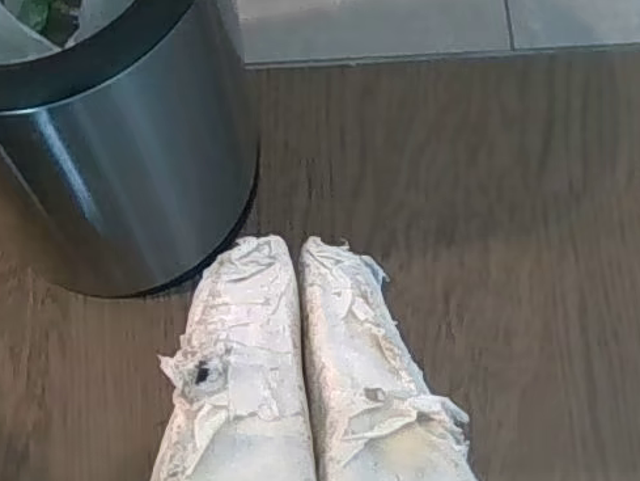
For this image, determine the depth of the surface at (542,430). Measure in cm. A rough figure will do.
About 68 cm.
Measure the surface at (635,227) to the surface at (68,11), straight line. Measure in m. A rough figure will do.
About 0.51 m.
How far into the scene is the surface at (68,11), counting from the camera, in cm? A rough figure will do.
About 44 cm.
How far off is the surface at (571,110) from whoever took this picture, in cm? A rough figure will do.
About 78 cm.
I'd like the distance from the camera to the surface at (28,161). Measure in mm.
About 440 mm.
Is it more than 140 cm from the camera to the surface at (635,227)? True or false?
False.
